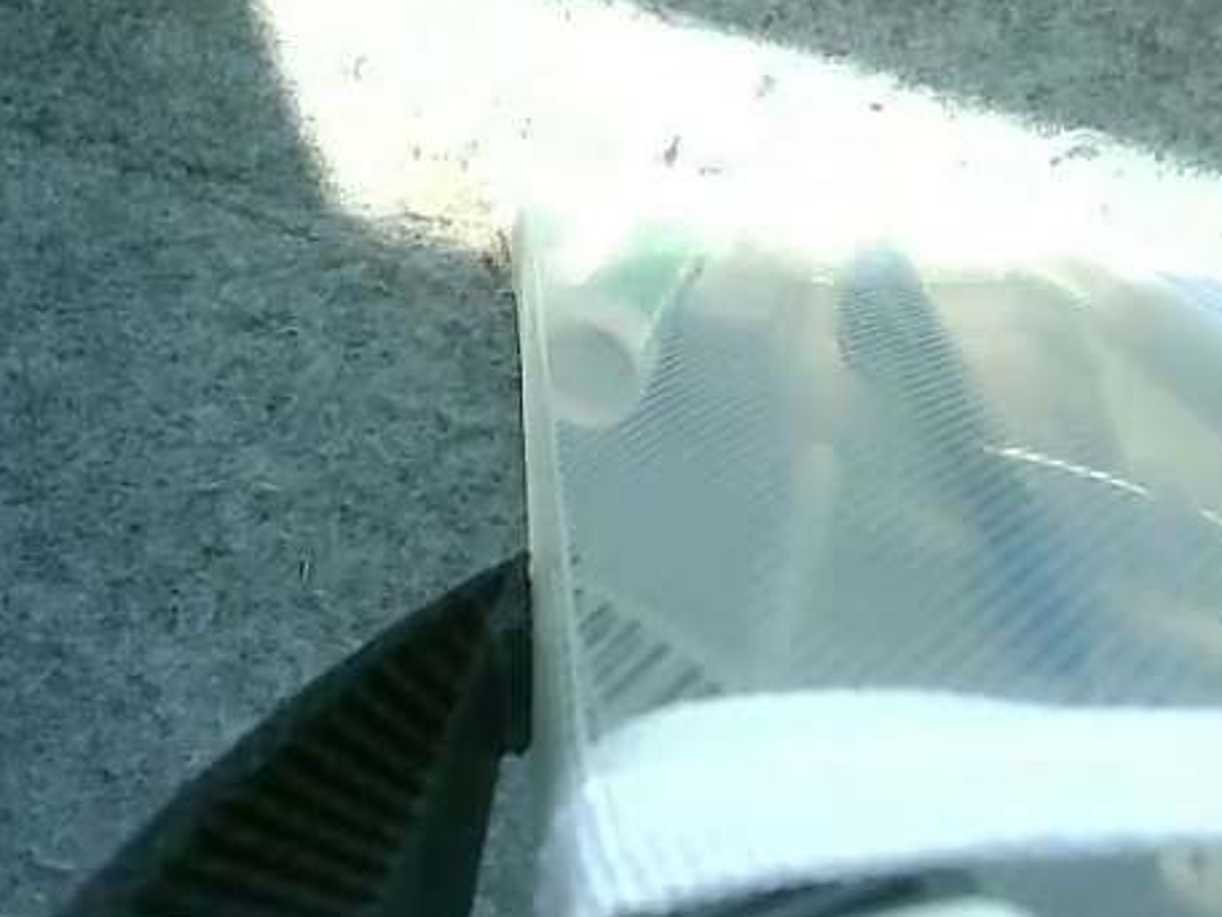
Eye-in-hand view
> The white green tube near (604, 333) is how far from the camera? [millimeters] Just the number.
260
